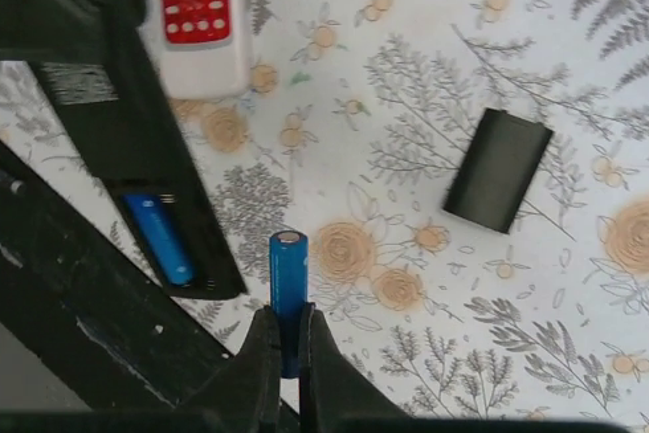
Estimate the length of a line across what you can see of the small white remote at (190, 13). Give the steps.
Physical size: about 5.1 cm
Edge pixels: (160, 15), (246, 12)
Size in pixels = sqrt((246 - 160)^2 + (15 - 12)^2) = 86 px
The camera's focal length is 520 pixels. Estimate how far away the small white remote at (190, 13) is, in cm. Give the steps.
Distance = focal length * physical size / size in pixels = 520 * 5.1 / 86 = 30.8 cm
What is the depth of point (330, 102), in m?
0.306
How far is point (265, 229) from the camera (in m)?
0.335
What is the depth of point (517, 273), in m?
0.306
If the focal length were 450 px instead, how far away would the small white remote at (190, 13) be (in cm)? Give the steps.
Distance = focal length * physical size / size in pixels = 450 * 5.1 / 86 = 26.7 cm
